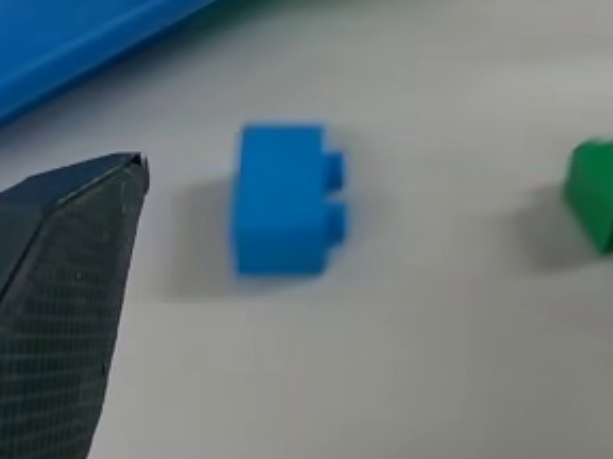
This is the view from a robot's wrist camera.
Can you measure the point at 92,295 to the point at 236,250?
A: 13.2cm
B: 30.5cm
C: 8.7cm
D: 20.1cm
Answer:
C
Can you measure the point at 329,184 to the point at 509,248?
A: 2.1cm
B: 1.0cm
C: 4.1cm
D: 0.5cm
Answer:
C
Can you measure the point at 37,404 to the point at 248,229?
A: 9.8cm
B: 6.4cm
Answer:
A
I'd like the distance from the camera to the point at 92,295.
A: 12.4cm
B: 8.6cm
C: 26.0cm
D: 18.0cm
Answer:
B
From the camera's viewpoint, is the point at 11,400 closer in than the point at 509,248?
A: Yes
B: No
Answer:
A
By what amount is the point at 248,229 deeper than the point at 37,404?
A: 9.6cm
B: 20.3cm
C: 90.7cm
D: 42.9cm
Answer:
A
